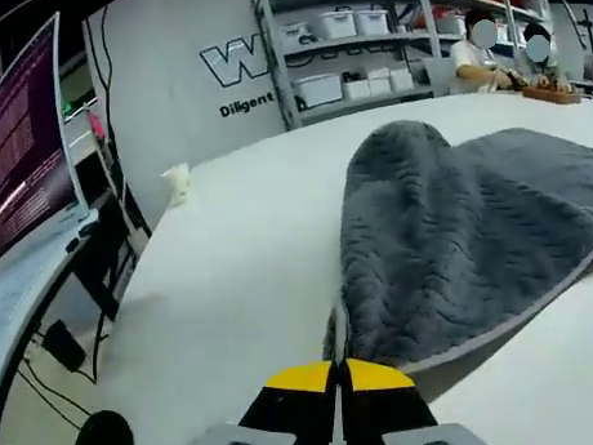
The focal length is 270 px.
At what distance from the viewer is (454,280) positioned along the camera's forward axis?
0.559 feet

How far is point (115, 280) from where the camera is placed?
1.89 metres

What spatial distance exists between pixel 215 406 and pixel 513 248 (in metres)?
0.27

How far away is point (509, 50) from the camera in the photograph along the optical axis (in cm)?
224.0

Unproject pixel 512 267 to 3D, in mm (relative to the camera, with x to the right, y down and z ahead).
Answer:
(172, 34, 166)

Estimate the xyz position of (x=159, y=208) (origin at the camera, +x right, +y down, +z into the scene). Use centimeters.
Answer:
(-141.8, -16.3, 255.8)

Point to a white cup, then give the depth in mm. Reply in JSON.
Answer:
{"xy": [178, 182], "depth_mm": 602}

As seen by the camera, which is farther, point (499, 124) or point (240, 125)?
point (240, 125)

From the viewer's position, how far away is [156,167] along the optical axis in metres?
2.40

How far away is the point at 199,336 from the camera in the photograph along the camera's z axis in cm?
23.1

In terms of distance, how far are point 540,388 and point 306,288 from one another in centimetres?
21.1

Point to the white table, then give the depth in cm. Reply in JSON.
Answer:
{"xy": [240, 267], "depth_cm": 31.2}

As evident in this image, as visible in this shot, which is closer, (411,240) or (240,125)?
(411,240)

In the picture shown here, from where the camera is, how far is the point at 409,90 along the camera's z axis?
2.26 metres

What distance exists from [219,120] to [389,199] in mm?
2583

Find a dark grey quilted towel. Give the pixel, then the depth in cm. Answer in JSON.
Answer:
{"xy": [469, 228], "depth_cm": 21.0}

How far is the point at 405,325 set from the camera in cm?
15.2

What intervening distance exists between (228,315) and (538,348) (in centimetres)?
26.0

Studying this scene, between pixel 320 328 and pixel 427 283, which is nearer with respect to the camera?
pixel 427 283

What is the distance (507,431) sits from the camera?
8.1cm
